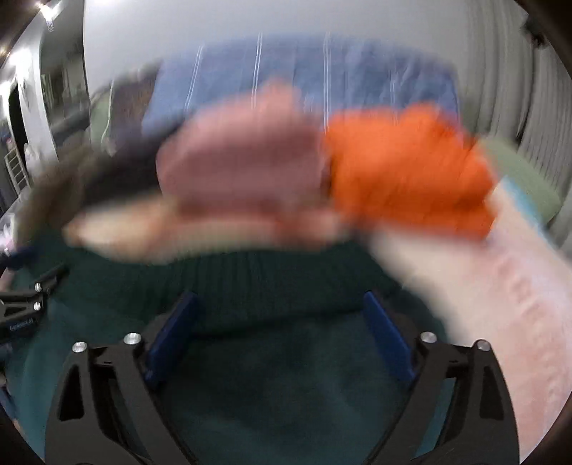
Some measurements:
| the surface at (110, 134)/the surface at (119, 169) closer to camera | surface at (119, 169) |
| real distance the surface at (132, 93) to the surface at (110, 134) (inches) | 11.2 |
| the surface at (269, 111) z-depth (inches) | 9.3 |
| the surface at (269, 111)–the surface at (419, 177) distance (inches) | 7.4 |
| the surface at (132, 93) distance from lens (inches) | 33.5 |
| distance from camera to the surface at (400, 128) (inches) | 9.6 |
| the surface at (400, 128) to the surface at (183, 147) dist (inches) | 11.2 |
